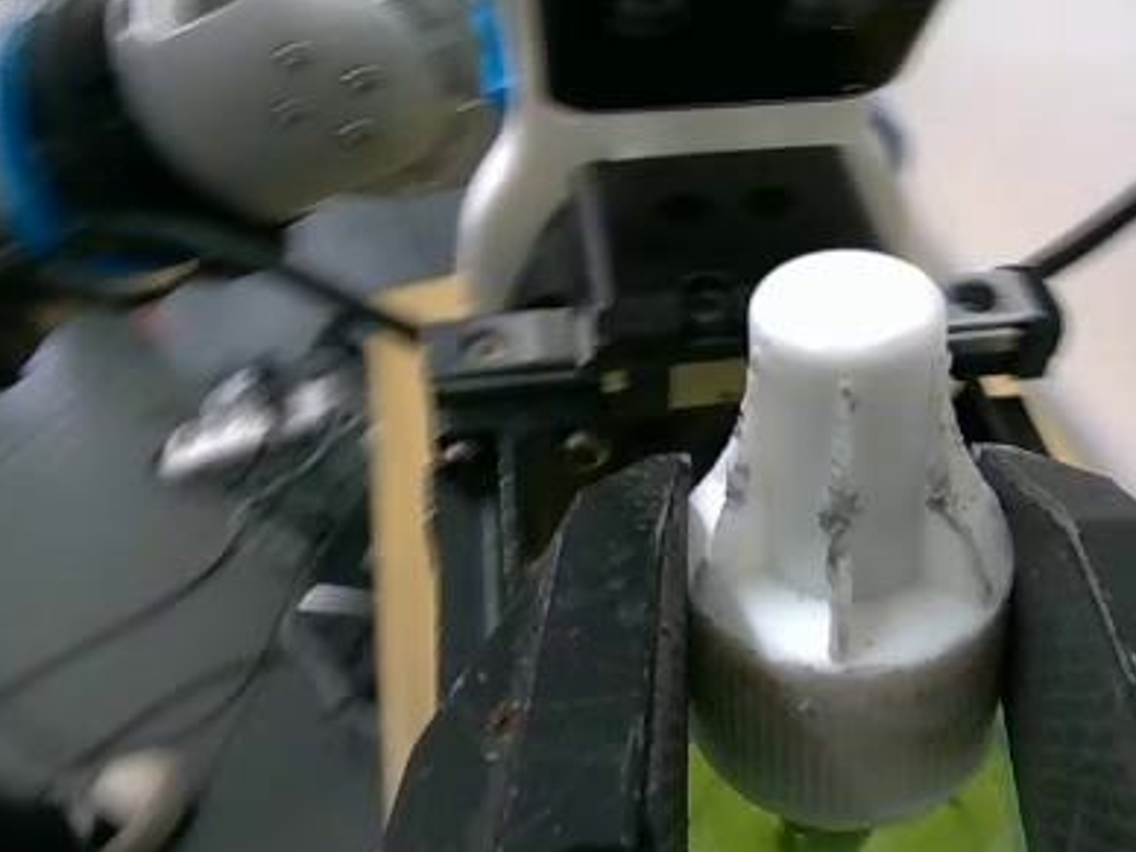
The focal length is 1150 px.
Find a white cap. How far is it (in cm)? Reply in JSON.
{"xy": [850, 546], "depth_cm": 7.9}
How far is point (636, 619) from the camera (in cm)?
7.3
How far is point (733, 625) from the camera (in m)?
0.08
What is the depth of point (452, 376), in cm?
13.0
